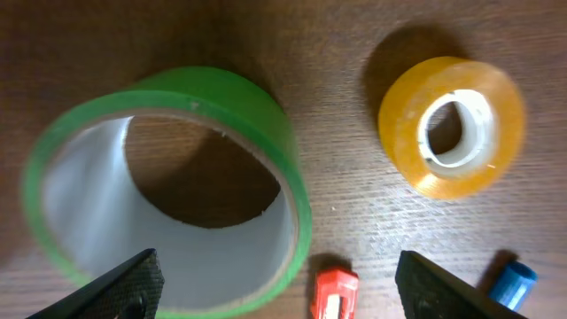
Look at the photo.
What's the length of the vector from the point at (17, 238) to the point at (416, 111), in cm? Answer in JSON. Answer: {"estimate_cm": 20.9}
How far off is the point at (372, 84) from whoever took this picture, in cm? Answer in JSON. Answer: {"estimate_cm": 12.3}
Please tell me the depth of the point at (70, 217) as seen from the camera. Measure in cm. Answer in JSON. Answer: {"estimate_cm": 9.6}
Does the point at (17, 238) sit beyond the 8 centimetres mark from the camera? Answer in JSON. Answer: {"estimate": true}
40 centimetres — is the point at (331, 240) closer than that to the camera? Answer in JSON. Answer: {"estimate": true}
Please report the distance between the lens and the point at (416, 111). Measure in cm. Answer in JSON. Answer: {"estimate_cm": 10.9}
